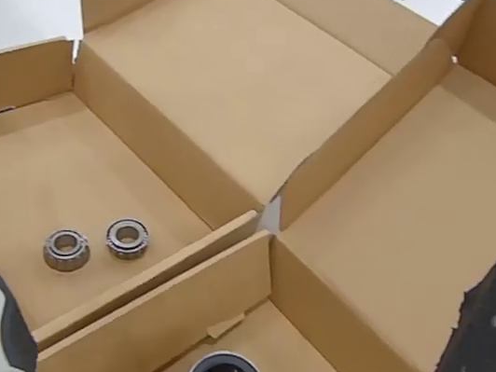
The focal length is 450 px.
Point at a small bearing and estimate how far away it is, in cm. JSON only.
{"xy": [64, 250], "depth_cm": 38.7}
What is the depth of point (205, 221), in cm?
43.5
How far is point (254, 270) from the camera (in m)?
0.36
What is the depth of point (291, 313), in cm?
37.8
